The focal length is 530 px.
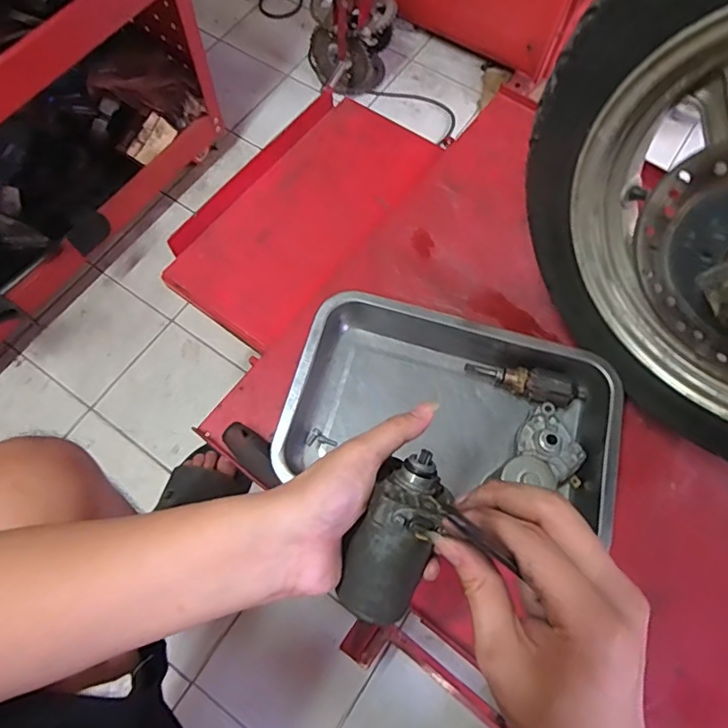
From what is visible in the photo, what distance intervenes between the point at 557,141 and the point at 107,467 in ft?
2.541

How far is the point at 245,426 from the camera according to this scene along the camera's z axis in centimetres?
52.6

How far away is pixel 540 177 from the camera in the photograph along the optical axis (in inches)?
19.00

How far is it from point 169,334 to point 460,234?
0.553 m

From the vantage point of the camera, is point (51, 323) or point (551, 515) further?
point (51, 323)

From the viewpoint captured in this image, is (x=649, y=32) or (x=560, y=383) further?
(x=560, y=383)

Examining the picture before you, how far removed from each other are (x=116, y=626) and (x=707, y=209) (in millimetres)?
448

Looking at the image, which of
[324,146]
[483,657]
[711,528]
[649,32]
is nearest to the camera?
[483,657]

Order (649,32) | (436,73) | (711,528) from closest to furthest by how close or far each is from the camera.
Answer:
(649,32), (711,528), (436,73)

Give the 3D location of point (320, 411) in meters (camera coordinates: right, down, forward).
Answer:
(-0.045, 0.047, 0.551)

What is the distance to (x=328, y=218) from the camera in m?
0.642

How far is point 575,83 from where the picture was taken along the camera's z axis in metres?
0.409

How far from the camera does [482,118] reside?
69.9 cm

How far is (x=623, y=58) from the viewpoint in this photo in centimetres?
37.3

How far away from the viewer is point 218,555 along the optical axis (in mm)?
294

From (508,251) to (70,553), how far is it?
21.03 inches

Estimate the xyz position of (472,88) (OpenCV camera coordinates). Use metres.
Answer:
(0.234, -0.601, 1.141)

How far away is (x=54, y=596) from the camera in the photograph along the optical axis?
10.98 inches

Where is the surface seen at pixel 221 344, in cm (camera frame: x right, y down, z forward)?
(-24.8, -3.7, 91.8)

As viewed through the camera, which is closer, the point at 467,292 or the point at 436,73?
the point at 467,292

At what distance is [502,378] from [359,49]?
2.693ft

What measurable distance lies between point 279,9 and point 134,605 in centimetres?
135.3

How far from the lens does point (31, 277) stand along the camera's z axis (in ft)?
2.740
